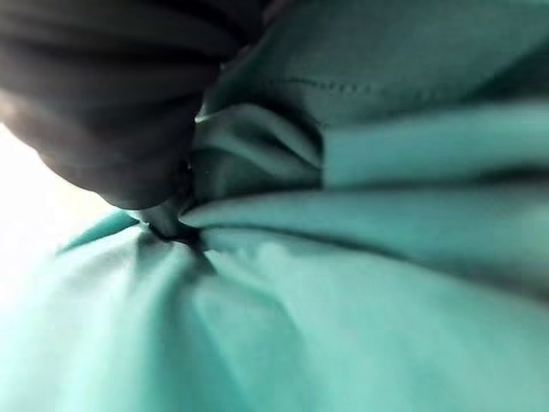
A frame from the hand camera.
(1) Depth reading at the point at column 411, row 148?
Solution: 7.4 centimetres.
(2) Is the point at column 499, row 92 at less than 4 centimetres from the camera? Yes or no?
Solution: No.
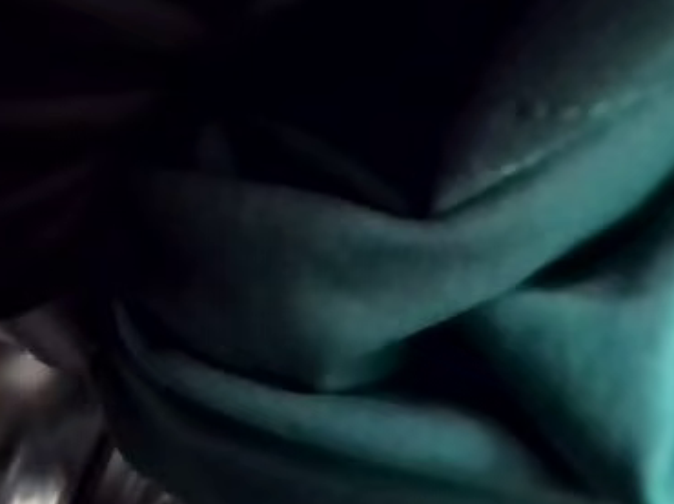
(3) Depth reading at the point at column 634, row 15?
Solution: 8.0 centimetres.
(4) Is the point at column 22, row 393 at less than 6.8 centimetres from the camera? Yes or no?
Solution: No.
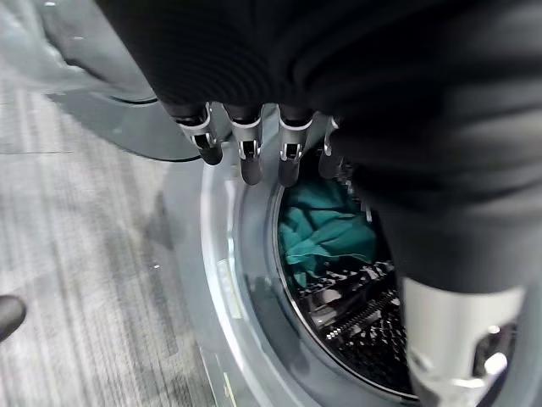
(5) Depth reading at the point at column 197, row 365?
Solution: 56.4 centimetres.
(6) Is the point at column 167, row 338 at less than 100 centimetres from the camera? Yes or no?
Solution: Yes.
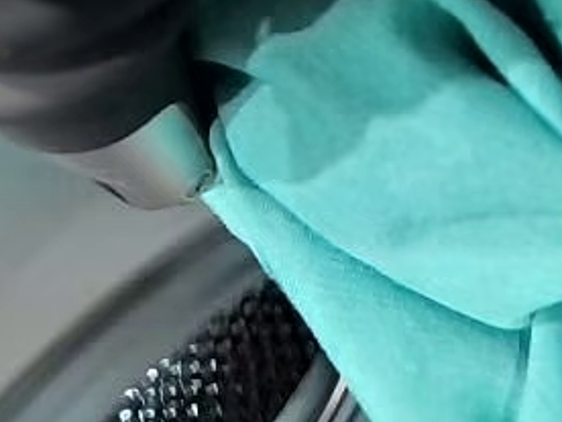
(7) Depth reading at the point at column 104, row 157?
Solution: 9.3 centimetres.
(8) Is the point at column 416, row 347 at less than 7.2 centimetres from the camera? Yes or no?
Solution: No.
